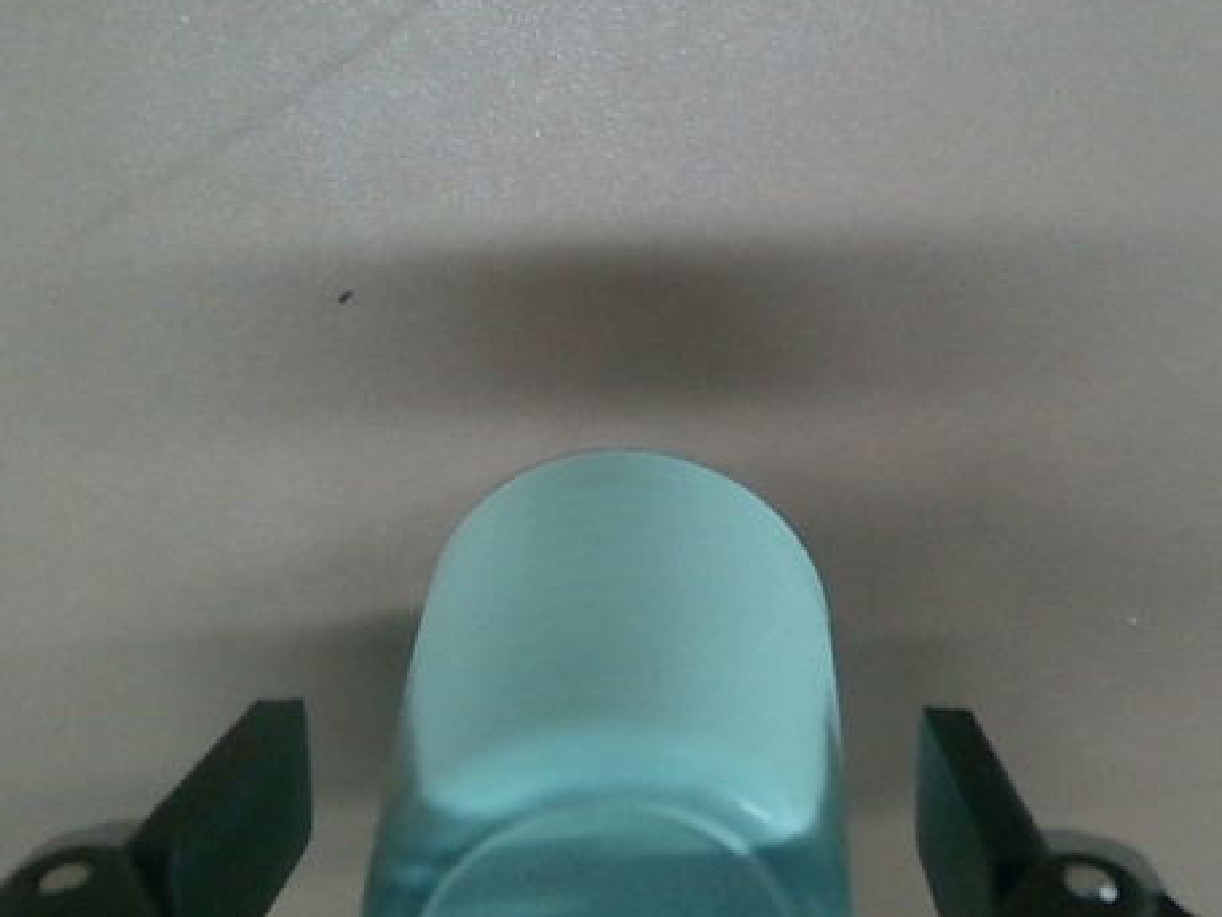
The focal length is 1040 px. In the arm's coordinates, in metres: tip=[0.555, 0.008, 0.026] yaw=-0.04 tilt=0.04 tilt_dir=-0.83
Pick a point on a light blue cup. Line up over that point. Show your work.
Light blue cup: pixel (612, 819)
Where the gripper would land: (624, 733)
Gap right in the picture: about 0.000 m
Gap up in the picture: about 0.018 m (measured in the arm's xy plane; from this camera angle, the point appears below the landing spot)
Picture right, in the arm's axes = (cos(yaw), sin(yaw)) = (cos(-0.04), sin(-0.04)) = (0.999, -0.040)
Picture up, in the arm's axes = (-sin(yaw), cos(yaw)) = (0.040, 0.999)
Move = gap right * picture right + gap up * picture up = 0.000 * (0.999, -0.040) + 0.018 * (0.040, 0.999) = (0.001, 0.018) m
Target = tip + move = (0.555, 0.008) + (0.001, 0.018) = (0.556, 0.026) m
Distance to move = sqrt(0.001^2 + 0.018^2) = 0.018 m
Already lined up (within 0.02 m)? 0.018 < 0.02, so yes
